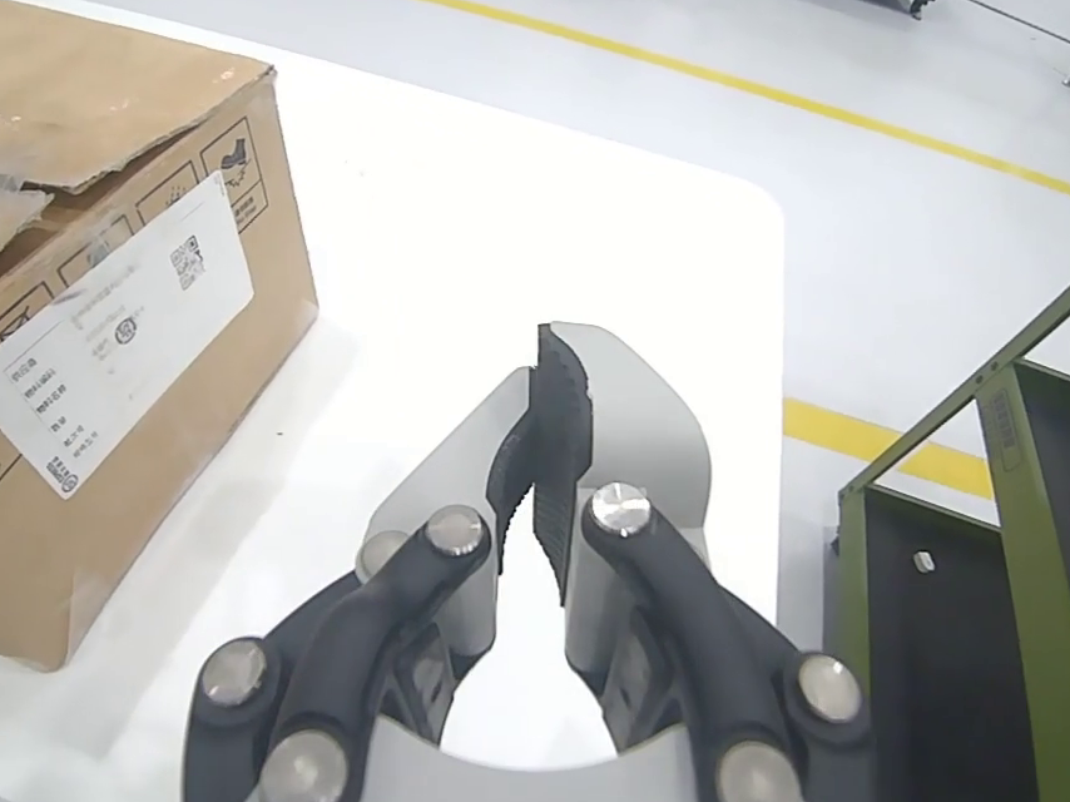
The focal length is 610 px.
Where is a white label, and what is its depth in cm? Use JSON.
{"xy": [69, 382], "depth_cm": 21.5}
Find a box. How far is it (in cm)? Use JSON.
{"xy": [41, 272], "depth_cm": 19.1}
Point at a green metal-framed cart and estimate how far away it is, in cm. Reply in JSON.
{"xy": [987, 792], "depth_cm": 72.2}
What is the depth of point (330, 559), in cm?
30.7
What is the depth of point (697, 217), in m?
0.52
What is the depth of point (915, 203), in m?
1.81
